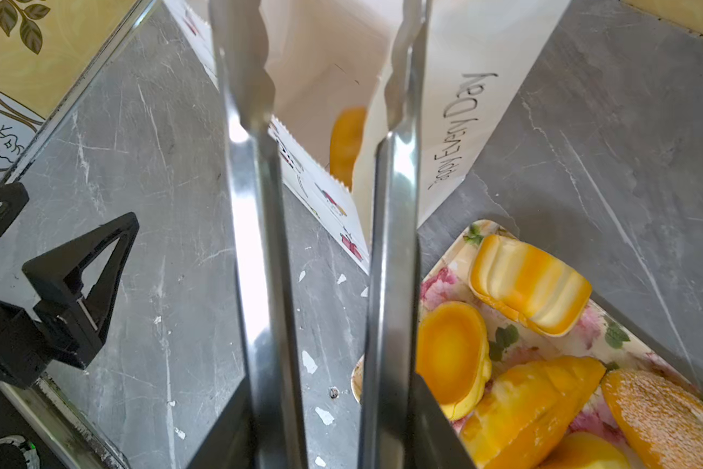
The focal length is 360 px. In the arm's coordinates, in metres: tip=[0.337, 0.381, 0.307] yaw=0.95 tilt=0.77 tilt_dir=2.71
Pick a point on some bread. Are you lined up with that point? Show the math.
Bread: at (685, 444)
Spot straight below the gripper: (326, 395)
Gap right in the image ~ 0.225 m
Gap up in the image ~ -0.071 m
Image right, in the arm's axes = (cos(yaw), sin(yaw)) = (cos(0.95), sin(0.95)) = (0.582, 0.813)
Image up, in the arm's axes = (-sin(yaw), cos(yaw)) = (-0.813, 0.582)
Move = gap right * image right + gap up * image up = 0.225 * (0.582, 0.813) + (-0.071) * (-0.813, 0.582) = (0.189, 0.142) m
Goal = tip + move = (0.337, 0.381) + (0.189, 0.142) = (0.526, 0.523) m
Length of the move = sqrt(0.189**2 + 0.142**2) = 0.236 m
Lined up (within 0.02 m)? 0.236 >= 0.02, so no
